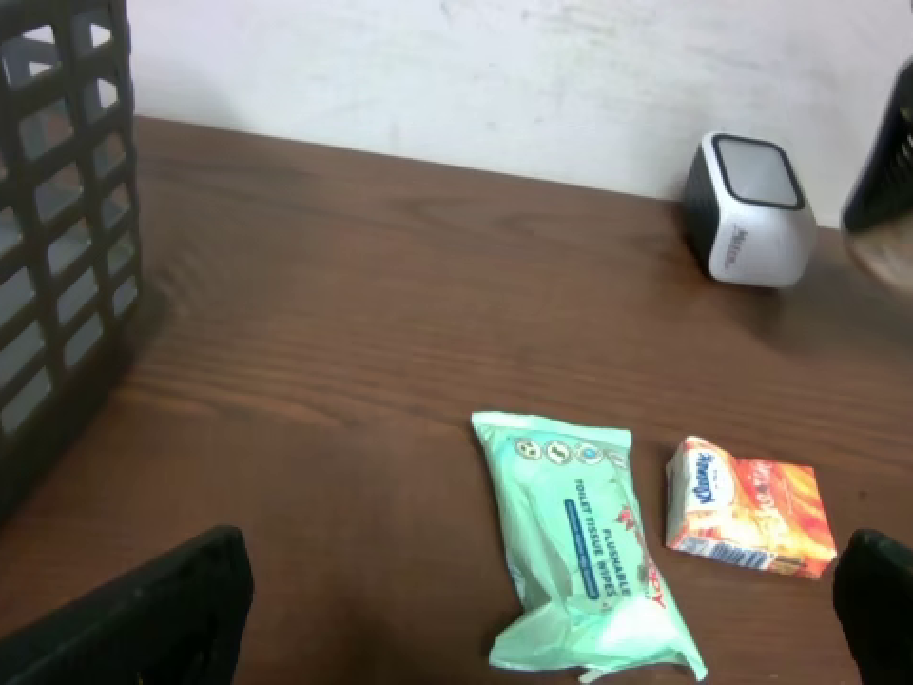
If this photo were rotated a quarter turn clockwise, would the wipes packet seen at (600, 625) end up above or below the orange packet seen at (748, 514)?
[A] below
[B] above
[B]
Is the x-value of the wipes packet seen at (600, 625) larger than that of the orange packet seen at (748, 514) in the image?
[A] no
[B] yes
[A]
